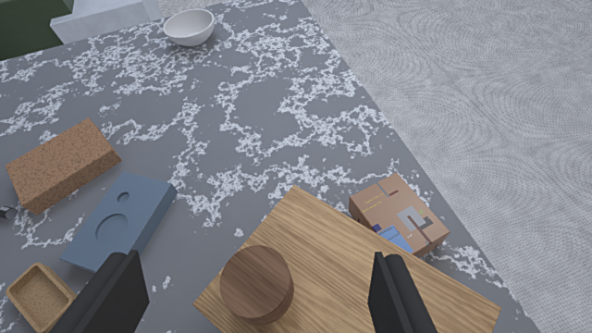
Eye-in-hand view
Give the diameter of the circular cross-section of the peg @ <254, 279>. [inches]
2
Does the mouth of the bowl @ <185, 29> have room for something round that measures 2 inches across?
Yep.
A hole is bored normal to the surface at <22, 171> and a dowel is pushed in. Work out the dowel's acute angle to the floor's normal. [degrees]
0
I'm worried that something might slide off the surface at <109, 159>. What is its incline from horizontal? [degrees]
90
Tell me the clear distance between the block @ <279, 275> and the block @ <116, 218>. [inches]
5
